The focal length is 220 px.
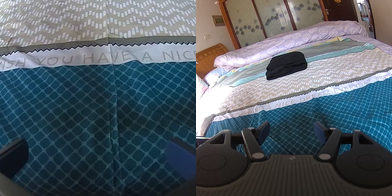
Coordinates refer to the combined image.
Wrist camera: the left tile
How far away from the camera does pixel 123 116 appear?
9.68 inches

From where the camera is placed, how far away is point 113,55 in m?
0.31

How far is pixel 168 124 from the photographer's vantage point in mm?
232

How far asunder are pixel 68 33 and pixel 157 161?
0.26 meters

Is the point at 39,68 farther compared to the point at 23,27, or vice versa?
the point at 23,27

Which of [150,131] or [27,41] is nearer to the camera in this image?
[150,131]

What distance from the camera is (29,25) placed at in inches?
15.29

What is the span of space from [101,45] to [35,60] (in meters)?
0.10

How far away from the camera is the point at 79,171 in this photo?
0.21 m

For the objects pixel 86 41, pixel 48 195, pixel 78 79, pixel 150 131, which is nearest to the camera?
pixel 48 195

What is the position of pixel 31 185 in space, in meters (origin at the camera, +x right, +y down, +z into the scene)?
(-0.066, 0.089, 0.203)

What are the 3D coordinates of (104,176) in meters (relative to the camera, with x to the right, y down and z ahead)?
(0.006, 0.075, 0.203)

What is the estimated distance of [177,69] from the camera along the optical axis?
28.7 centimetres

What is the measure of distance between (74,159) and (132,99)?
0.10 meters

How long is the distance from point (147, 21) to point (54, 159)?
28.2 cm

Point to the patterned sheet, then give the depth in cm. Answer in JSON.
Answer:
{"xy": [65, 25], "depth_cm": 37.8}

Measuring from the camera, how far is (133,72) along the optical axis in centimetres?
28.6

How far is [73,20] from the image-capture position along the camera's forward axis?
1.283 ft
